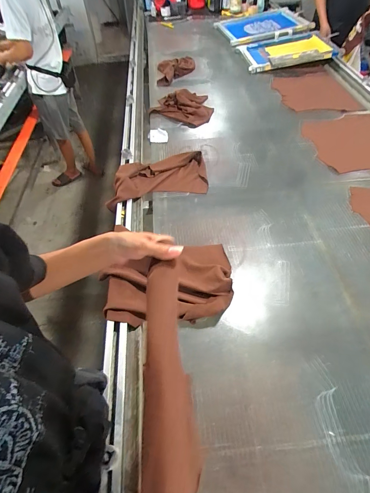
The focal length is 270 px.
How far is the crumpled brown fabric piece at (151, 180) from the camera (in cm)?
103.2
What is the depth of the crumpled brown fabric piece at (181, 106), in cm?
134.8
